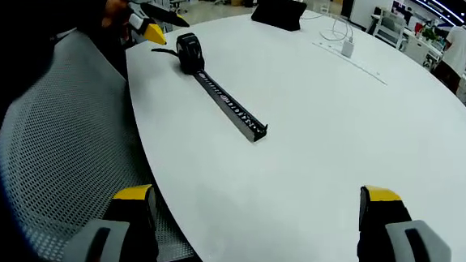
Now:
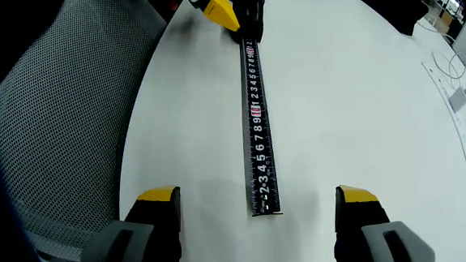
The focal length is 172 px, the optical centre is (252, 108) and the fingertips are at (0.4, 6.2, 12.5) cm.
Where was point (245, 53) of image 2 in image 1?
[201, 78]
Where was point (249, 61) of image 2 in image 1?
[205, 80]
